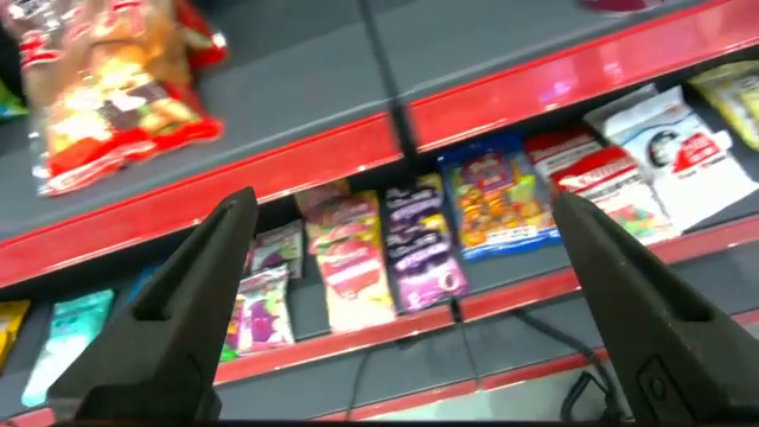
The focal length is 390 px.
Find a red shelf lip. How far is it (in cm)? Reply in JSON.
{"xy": [686, 37], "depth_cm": 27.7}
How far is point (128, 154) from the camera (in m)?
0.353
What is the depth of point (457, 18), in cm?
34.4
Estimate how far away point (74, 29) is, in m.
0.346
